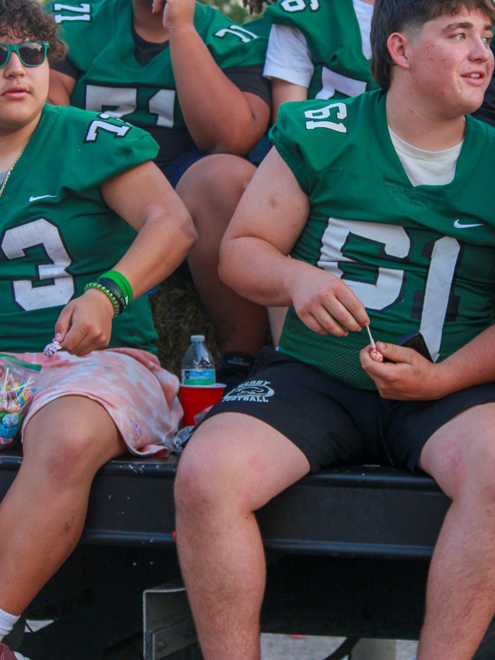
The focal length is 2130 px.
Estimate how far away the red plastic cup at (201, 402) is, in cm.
611.7
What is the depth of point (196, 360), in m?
6.47
